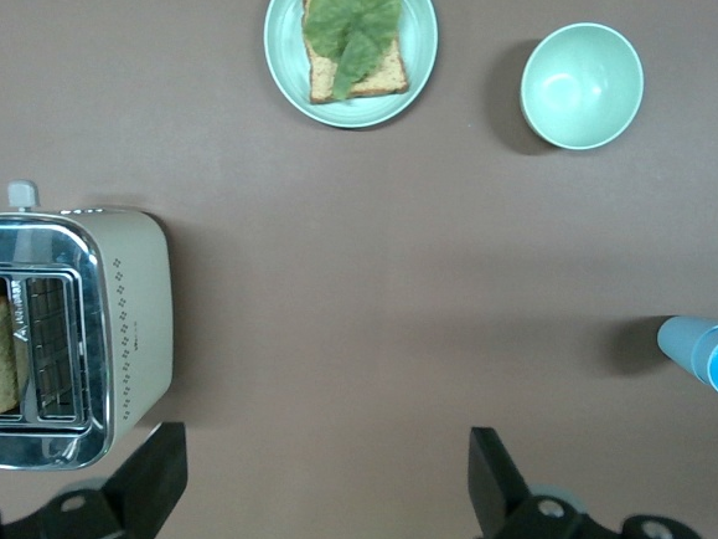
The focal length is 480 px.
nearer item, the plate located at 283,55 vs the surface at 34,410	the surface at 34,410
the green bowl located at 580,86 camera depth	57.0cm
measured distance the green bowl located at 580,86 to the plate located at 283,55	35.5cm
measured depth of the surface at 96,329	44.5cm
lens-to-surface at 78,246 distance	43.4cm
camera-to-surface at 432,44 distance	55.8cm
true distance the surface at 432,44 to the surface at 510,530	55.9cm
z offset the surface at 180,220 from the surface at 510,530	50.7cm
